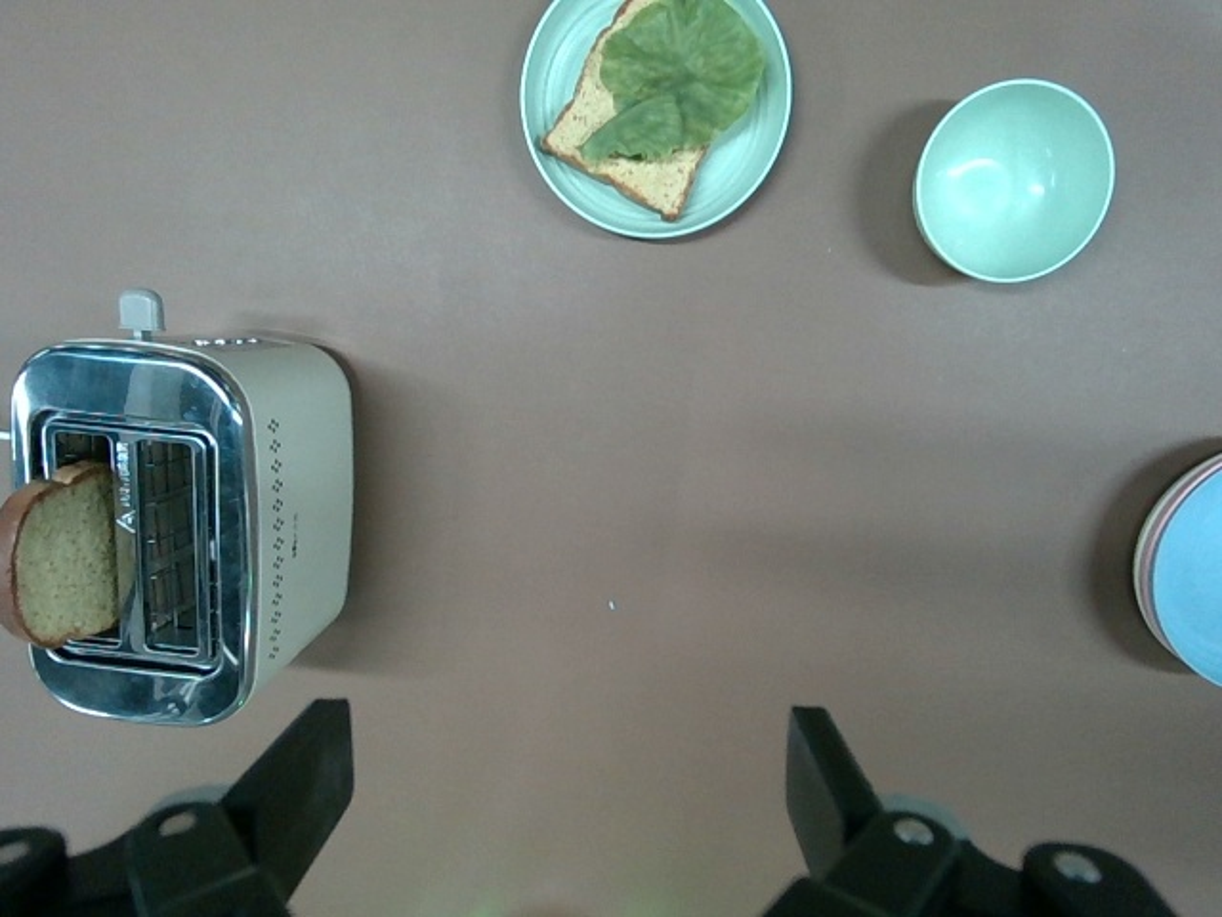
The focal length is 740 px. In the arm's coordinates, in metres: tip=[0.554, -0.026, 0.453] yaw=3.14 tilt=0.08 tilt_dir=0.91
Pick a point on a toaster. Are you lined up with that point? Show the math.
Toaster: pixel (222, 434)
Spot straight below the gripper: (631, 458)
Error right in the picture ~ -0.241 m
Error up in the picture ~ 0.043 m
Picture right, in the arm's axes = (cos(yaw), sin(yaw)) = (cos(3.14), sin(3.14)) = (-1.000, 0.002)
Picture up, in the arm's axes = (-sin(yaw), cos(yaw)) = (-0.002, -1.000)
Move = error right * picture right + error up * picture up = -0.241 * (-1.000, 0.002) + 0.043 * (-0.002, -1.000) = (0.241, -0.043) m
Target = tip + move = (0.554, -0.026) + (0.241, -0.043) = (0.795, -0.069) m
Length of the move = sqrt(0.241**2 + (-0.043)**2) = 0.245 m
Lined up (within 0.02 m)? 0.245 >= 0.02, so no
